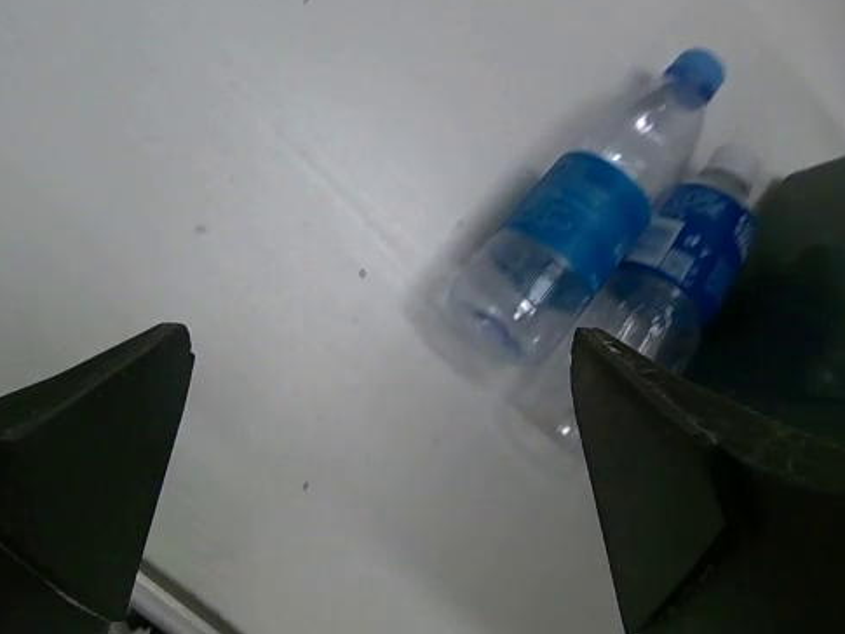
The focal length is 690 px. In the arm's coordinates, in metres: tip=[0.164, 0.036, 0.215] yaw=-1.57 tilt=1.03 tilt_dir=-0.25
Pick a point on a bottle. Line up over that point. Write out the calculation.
Bottle: at (516, 300)
Spot straight below the gripper: (237, 333)
Error right in the image ≈ 0.130 m
Error up in the image ≈ 0.016 m
Image right, in the arm's axes = (cos(yaw), sin(yaw)) = (cos(-1.57), sin(-1.57)) = (0.001, -1.000)
Image up, in the arm's axes = (-sin(yaw), cos(yaw)) = (1.000, 0.001)
Move = error right * image right + error up * image up = 0.130 * (0.001, -1.000) + 0.016 * (1.000, 0.001) = (0.016, -0.130) m
Goal = tip + move = (0.164, 0.036) + (0.016, -0.130) = (0.180, -0.094) m
Distance to move = sqrt(0.016^2 + (-0.130)^2) = 0.131 m
Lined up before the move (within 0.02 m)? 0.131 >= 0.02, so no
